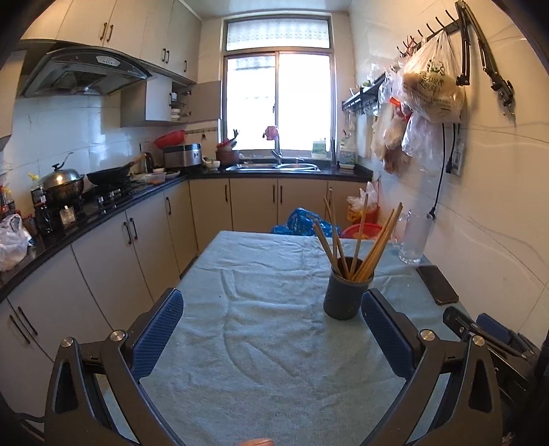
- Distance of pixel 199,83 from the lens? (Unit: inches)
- The camera is 67.6 inches from pixel 199,83.
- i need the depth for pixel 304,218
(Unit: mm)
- It's roughly 1059 millimeters from the lens.
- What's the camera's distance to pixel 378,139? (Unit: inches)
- Roughly 41.3 inches.
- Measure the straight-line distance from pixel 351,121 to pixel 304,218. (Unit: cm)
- That's roughly 119.4 centimeters.
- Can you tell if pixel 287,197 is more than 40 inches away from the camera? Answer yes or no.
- yes
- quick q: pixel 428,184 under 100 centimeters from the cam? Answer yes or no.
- yes
